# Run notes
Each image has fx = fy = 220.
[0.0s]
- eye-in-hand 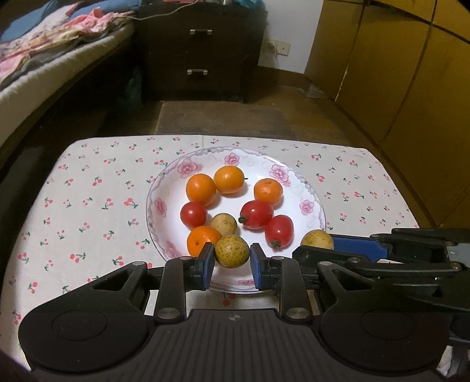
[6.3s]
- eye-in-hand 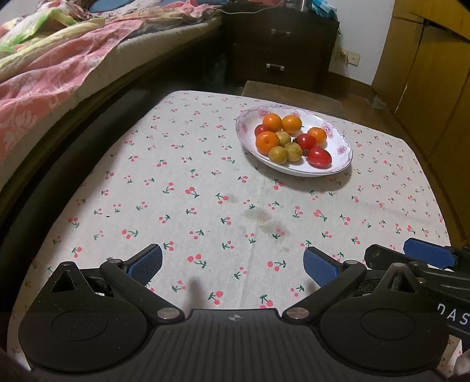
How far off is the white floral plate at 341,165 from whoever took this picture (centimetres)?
The white floral plate at 341,165 sits about 28.7 cm away.
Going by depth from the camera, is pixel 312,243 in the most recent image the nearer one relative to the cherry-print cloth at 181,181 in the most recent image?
Yes.
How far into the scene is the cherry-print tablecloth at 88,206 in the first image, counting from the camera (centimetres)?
Somewhere near 22.2 cm.
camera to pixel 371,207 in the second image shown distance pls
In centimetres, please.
It's 27.0 cm away.
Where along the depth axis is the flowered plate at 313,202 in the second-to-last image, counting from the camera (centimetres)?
About 23.6 cm from the camera.
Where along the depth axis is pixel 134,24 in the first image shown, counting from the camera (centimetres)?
The camera is 62.9 cm from pixel 134,24 in the first image shown.
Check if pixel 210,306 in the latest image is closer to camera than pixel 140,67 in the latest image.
Yes.
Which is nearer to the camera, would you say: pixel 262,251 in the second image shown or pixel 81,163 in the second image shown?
Pixel 262,251 in the second image shown is the nearer one.
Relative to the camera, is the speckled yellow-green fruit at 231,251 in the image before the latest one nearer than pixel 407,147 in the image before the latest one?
Yes.
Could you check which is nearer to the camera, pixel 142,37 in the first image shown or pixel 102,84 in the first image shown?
That's pixel 102,84 in the first image shown.
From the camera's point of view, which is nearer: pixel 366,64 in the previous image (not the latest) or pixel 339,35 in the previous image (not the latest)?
Pixel 366,64 in the previous image (not the latest), by the look of it.
